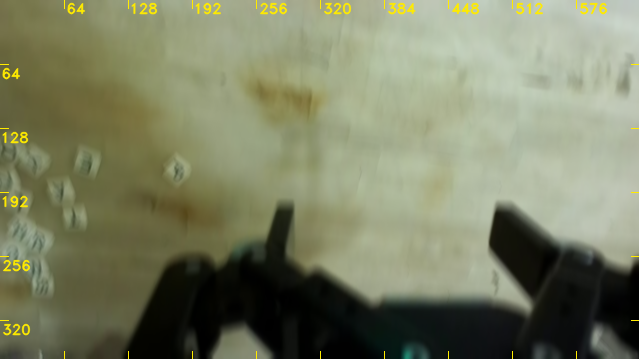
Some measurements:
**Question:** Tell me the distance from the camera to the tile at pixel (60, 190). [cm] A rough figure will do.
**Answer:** 34 centimetres

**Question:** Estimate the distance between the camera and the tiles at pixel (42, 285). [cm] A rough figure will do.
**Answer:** 38 centimetres

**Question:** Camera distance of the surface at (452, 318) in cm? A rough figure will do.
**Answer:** 9 centimetres

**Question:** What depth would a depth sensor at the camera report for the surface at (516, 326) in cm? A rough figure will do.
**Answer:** 9 centimetres

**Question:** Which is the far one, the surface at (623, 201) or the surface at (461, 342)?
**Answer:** The surface at (623, 201)

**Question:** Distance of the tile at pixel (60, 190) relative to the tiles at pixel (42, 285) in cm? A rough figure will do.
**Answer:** 12 centimetres

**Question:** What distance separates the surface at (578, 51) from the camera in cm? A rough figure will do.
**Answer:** 34 centimetres

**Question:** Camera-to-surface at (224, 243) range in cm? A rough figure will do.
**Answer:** 38 centimetres

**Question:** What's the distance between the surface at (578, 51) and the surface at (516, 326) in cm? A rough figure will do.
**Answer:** 35 centimetres

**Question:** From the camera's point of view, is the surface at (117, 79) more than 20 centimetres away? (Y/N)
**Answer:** Y

